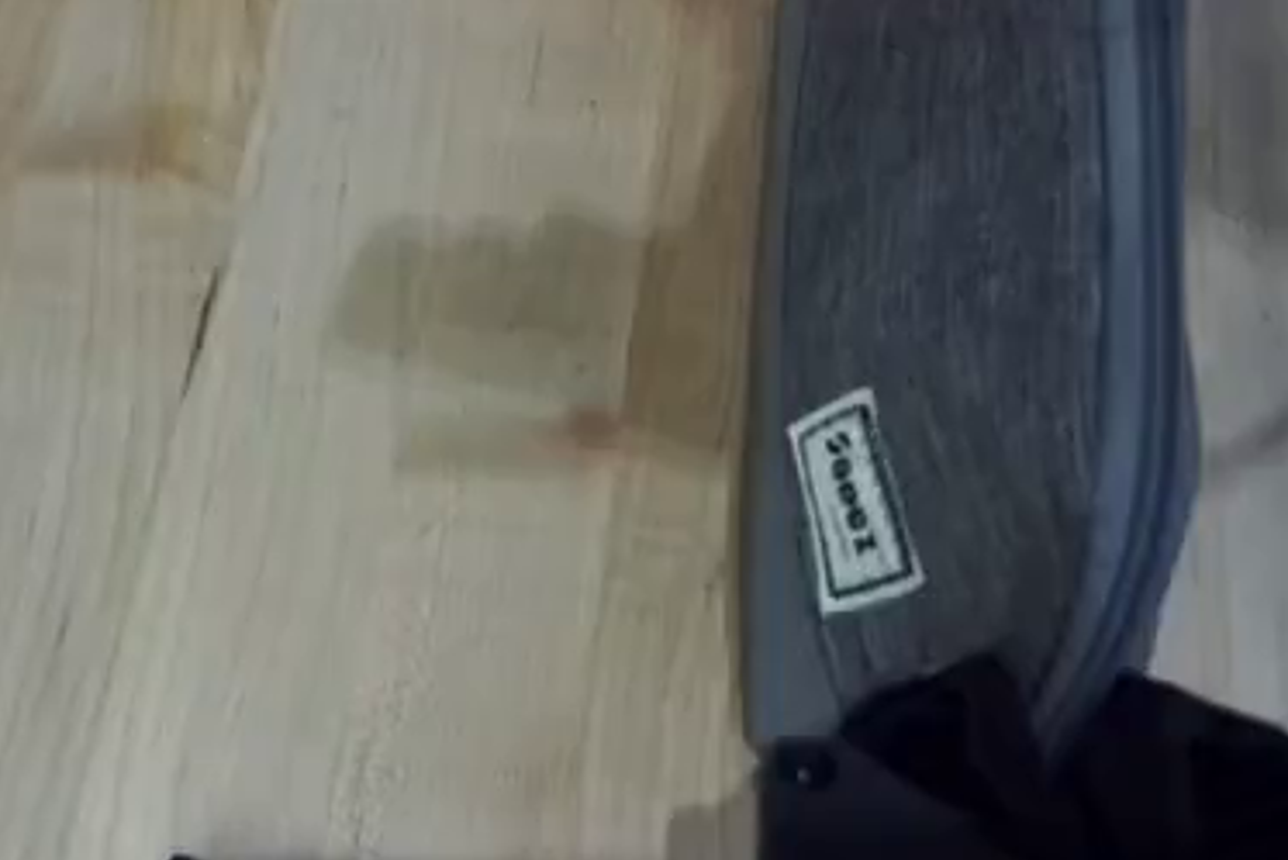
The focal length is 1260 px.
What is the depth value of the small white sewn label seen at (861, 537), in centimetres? around 21.9 cm
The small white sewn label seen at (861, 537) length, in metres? around 0.036 m
